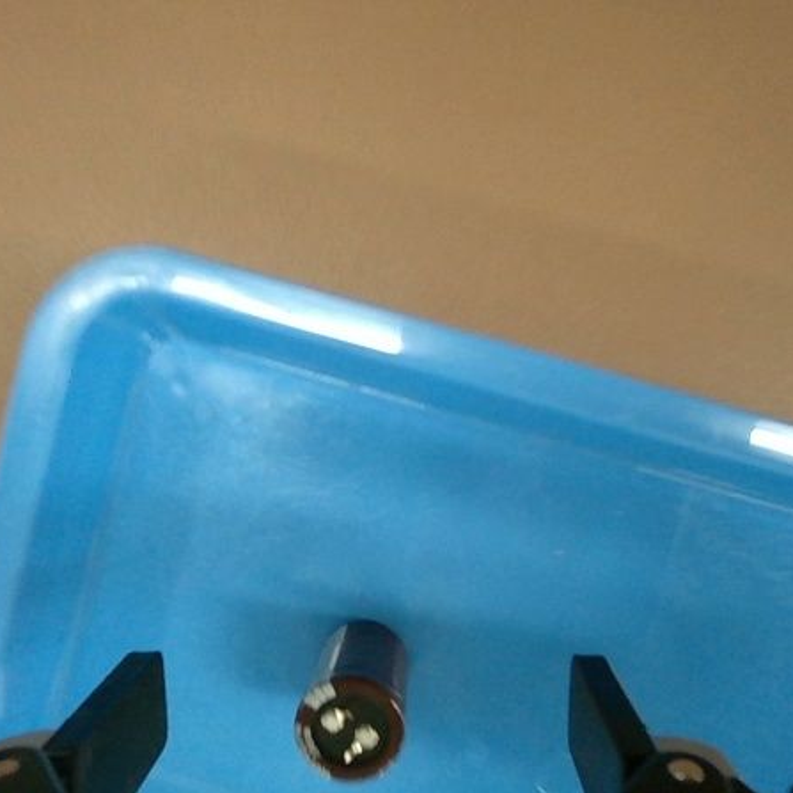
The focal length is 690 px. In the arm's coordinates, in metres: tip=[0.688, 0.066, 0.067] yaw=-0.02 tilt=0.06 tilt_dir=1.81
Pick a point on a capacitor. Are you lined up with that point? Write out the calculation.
Capacitor: at (352, 710)
Spot straight below the gripper: (375, 652)
Gap right in the image ≈ -0.005 m
Gap up in the image ≈ -0.010 m
Image right, in the arm's axes = (cos(yaw), sin(yaw)) = (cos(-0.02), sin(-0.02)) = (1.000, -0.020)
Image up, in the arm's axes = (-sin(yaw), cos(yaw)) = (0.020, 1.000)
Move = gap right × image right + gap up × image up = -0.005 × (1.000, -0.020) + (-0.010) × (0.020, 1.000) = (-0.005, -0.010) m
New position = tip + move = (0.688, 0.066) + (-0.005, -0.010) = (0.683, 0.056) m
Distance to move = √((-0.005)² + (-0.010)²) = 0.011 m
Lined up (within 0.02 m)? 0.011 < 0.02, so yes
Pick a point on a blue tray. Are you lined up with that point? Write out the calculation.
Blue tray: at (249, 462)
Spot straight below the gripper: (375, 652)
Gap right in the image ≈ -0.042 m
Gap up in the image ≈ 0.052 m
Image right, in the arm's axes = (cos(yaw), sin(yaw)) = (cos(-0.02), sin(-0.02)) = (1.000, -0.020)
Image up, in the arm's axes = (-sin(yaw), cos(yaw)) = (0.020, 1.000)
Move = gap right × image right + gap up × image up = -0.042 × (1.000, -0.020) + 0.052 × (0.020, 1.000) = (-0.041, 0.053) m
New position = tip + move = (0.688, 0.066) + (-0.041, 0.053) = (0.647, 0.119) m
Distance to move = √((-0.041)² + 0.053²) = 0.067 m
Lined up (within 0.02 m)? 0.067 ≥ 0.02, so no
